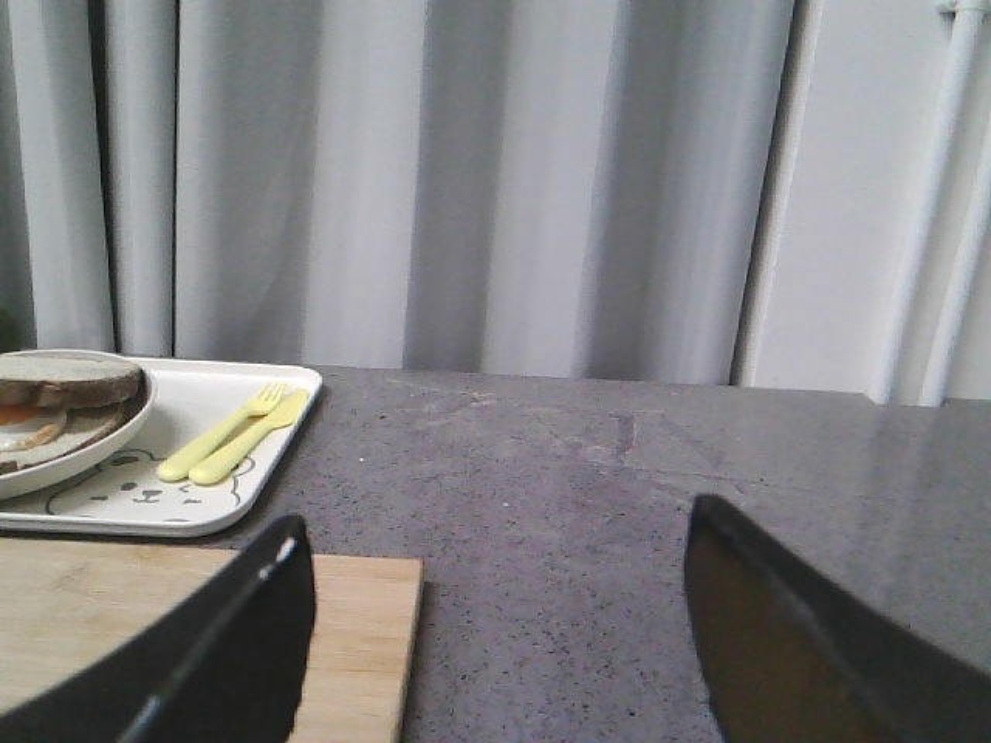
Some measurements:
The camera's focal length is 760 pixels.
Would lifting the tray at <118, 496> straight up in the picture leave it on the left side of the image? Yes
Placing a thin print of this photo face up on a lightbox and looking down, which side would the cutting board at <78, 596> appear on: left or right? Left
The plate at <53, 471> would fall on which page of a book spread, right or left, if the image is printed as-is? Left
